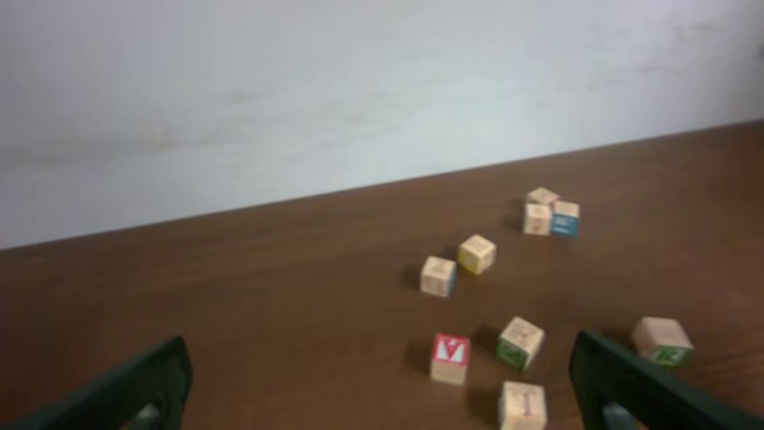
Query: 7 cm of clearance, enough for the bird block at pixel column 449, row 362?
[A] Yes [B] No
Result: A
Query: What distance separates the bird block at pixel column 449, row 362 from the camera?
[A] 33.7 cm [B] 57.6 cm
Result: A
